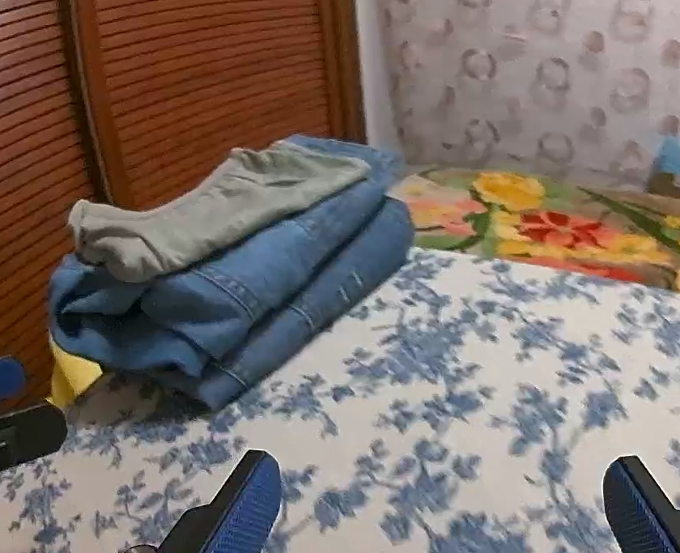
What's the camera's distance to the surface at <359, 49>?
Answer: 2171 mm
In terms of distance from the camera, by what margin does the surface at <122, 33> exceed the surface at <258, 270>?
Answer: 436 mm
What's the distance from my viewpoint to the surface at <189, 367>?
Answer: 307 mm
How far back from the lens is the surface at <104, 225>?
Answer: 326 mm
Please compare the surface at <117, 25> and the surface at <171, 423> and say which is nearer to the camera.
Answer: the surface at <171, 423>
what's the real distance the surface at <189, 367> to the surface at <122, 33>
Answer: 744 mm
